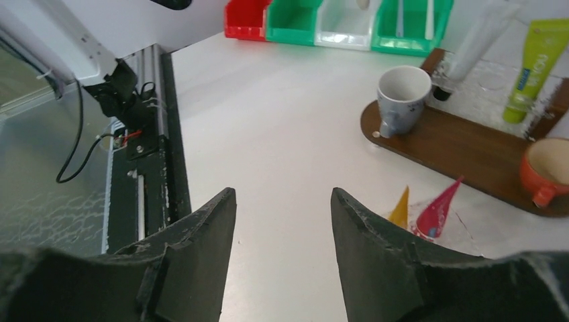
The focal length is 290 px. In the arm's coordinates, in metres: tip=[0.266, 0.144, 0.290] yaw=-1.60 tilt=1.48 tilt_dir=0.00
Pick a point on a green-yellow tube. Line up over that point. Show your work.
Green-yellow tube: pixel (548, 33)
Where the gripper would land: (339, 289)
Error right in the picture ≈ 0.281 m
Error up in the picture ≈ 0.241 m
Picture right, in the arm's axes = (cos(yaw), sin(yaw)) = (cos(-1.60), sin(-1.60)) = (-0.029, -1.000)
Picture up, in the arm's axes = (-sin(yaw), cos(yaw)) = (1.000, -0.029)
Move = error right * picture right + error up * picture up = 0.281 * (-0.029, -1.000) + 0.241 * (1.000, -0.029) = (0.233, -0.288) m
Target = tip + move = (0.266, 0.144) + (0.233, -0.288) = (0.499, -0.144) m
Distance to move = sqrt(0.233^2 + (-0.288)^2) = 0.370 m
Already lined up (within 0.02 m)? 0.370 >= 0.02, so no
